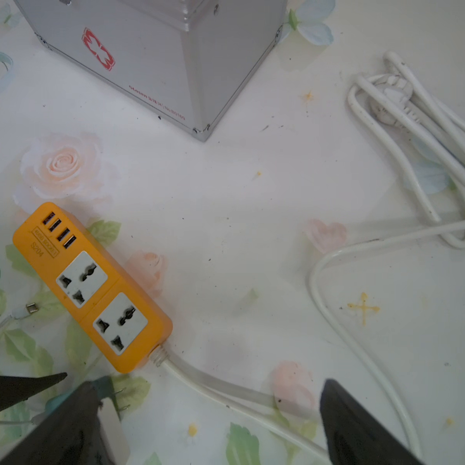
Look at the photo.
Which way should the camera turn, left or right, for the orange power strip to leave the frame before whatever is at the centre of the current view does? right
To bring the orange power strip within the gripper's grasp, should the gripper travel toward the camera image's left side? yes
